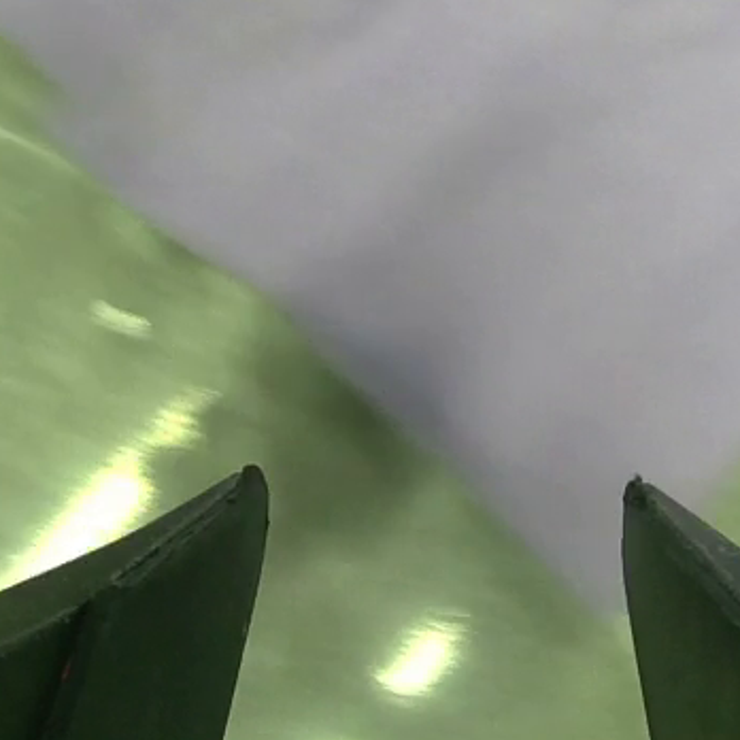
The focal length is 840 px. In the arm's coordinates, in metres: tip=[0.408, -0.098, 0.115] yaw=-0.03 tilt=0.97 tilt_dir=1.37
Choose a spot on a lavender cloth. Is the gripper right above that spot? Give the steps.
Lavender cloth: pixel (570, 154)
Spot straight below the gripper: (374, 480)
Error right in the image ≈ 0.061 m
Error up in the image ≈ 0.105 m
Image right, in the arm's axes = (cos(yaw), sin(yaw)) = (cos(-0.03), sin(-0.03)) = (1.000, -0.030)
Image up, in the arm's axes = (-sin(yaw), cos(yaw)) = (0.030, 1.000)
Move = error right · image right + error up · image up = 0.061 · (1.000, -0.030) + 0.105 · (0.030, 1.000) = (0.064, 0.103) m
New position = tip + move = (0.408, -0.098) + (0.064, 0.103) = (0.472, 0.005) m
Length of the move = √(0.064² + 0.103²) = 0.121 m
Lined up (within 0.02 m)? 0.121 ≥ 0.02, so no
